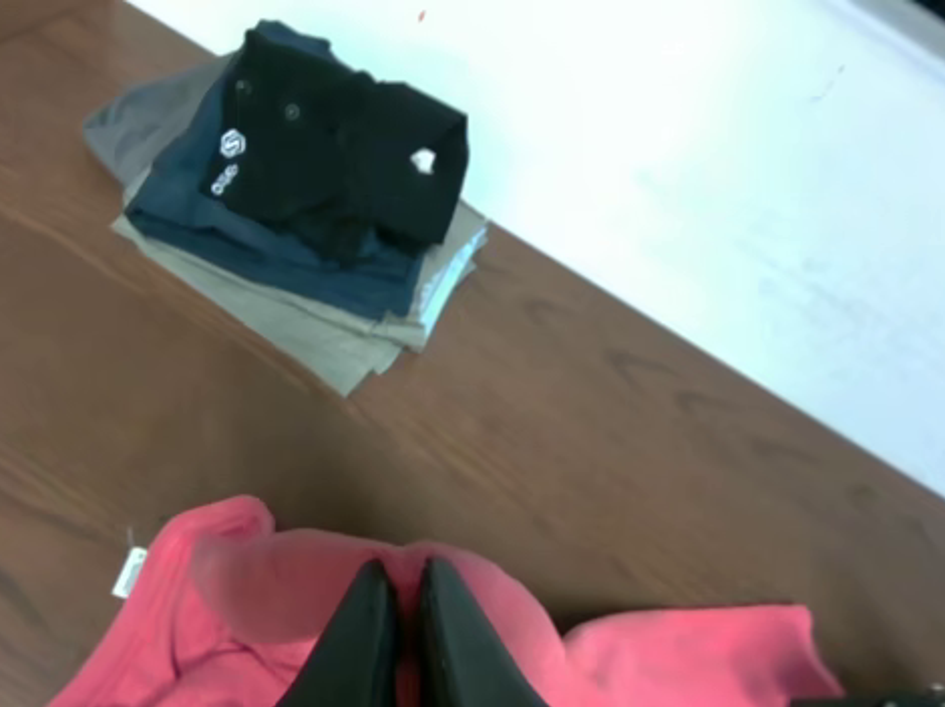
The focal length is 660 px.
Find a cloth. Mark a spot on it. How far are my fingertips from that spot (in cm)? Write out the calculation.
Where the fingertips would meet: pixel (403, 592), depth ~ 9.5 cm
Cloth: pixel (316, 171), depth ~ 56.5 cm
Forward = object depth - fingertip depth = 56.5 - 9.5 = 47.0 cm
Right of the fingertips ~ -8.0 cm
Down from the fingertips ~ -19.8 cm
Total distance = sqrt(forward**2 + right**2 + down**2) = sqrt(47.0**2 + (-8.0)**2 + (-19.8)**2) = 51.6 cm
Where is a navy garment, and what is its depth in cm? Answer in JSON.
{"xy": [177, 217], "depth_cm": 53.9}
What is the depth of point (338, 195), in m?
0.565
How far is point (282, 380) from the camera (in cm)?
55.1
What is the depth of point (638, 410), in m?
0.695
